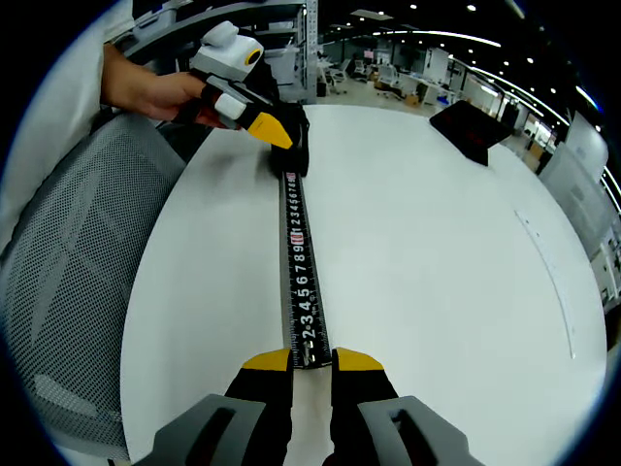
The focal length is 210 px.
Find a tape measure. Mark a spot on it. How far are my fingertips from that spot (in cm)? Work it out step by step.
Where the fingertips would meet: at (319, 340), depth: about 12.5 cm
Tape measure: at (305, 308), depth: about 13.0 cm
Ahead = object depth - fingertip depth = 13.0 - 12.5 = 0.5 cm
Right of the fingertips: about -0.9 cm
Down from the fingertips: about -2.2 cm
Straight-line distance = sqrt(ahead^2 + right^2 + down^2) = sqrt(0.5^2 + (-0.9)^2 + (-2.2)^2) = 2.4 cm
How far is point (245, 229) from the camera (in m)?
0.202
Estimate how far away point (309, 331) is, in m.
0.120
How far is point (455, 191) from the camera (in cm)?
24.9
